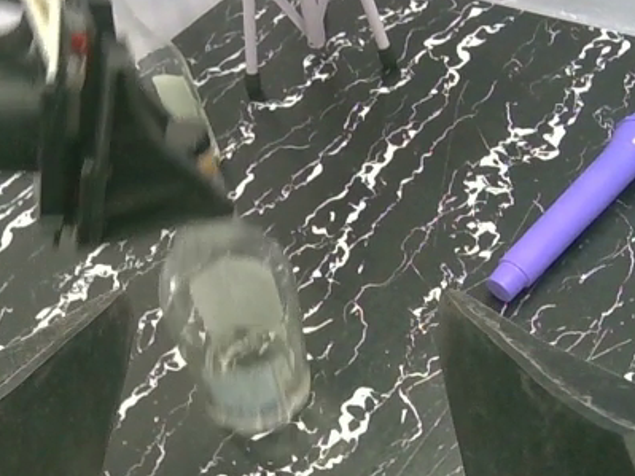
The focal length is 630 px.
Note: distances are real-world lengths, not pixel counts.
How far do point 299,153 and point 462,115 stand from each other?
0.175 m

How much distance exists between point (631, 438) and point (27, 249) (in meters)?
0.675

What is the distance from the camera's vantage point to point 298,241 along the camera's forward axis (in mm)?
592

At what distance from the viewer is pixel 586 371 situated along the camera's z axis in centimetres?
9.8

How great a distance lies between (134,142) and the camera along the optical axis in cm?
27.1

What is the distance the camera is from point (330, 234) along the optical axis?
0.591m

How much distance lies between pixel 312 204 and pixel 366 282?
0.110m

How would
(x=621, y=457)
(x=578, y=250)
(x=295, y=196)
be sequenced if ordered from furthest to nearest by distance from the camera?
1. (x=295, y=196)
2. (x=578, y=250)
3. (x=621, y=457)

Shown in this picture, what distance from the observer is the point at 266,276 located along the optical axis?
381 mm

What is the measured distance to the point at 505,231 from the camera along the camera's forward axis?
1.835ft

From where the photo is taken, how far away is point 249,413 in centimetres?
45.7

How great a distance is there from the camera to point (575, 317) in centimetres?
49.7

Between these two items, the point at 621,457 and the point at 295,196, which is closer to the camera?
the point at 621,457

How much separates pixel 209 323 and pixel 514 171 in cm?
34.7

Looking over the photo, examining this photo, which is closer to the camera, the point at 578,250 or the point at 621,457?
the point at 621,457

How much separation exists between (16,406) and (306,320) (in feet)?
1.488

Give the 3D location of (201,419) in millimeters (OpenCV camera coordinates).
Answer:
(-93, 145, 497)

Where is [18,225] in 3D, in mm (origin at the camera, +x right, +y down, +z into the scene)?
(-333, -14, 677)

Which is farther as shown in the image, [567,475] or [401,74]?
[401,74]

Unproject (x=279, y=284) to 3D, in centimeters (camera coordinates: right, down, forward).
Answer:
(-2.4, 2.8, 38.8)

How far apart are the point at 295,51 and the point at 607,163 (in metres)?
0.407

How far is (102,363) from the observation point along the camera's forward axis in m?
0.126

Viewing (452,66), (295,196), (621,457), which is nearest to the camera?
(621,457)
